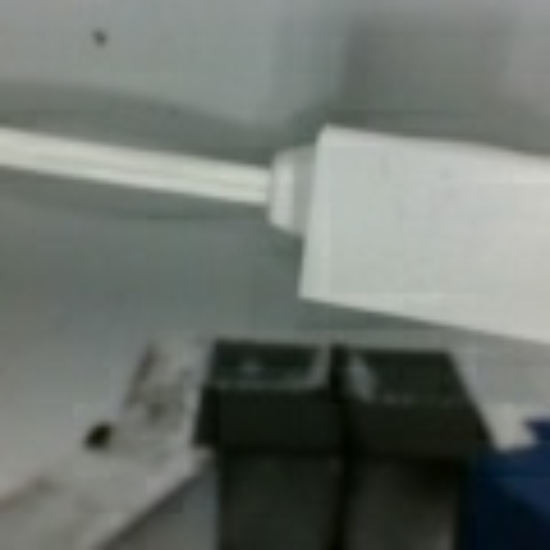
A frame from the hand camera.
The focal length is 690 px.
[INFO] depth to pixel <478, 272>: 12.1 cm
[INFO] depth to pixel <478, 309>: 12.4 cm
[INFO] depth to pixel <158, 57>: 12.7 cm
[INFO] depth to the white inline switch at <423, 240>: 11.8 cm
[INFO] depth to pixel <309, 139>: 13.4 cm
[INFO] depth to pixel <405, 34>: 12.7 cm
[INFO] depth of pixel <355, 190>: 11.4 cm
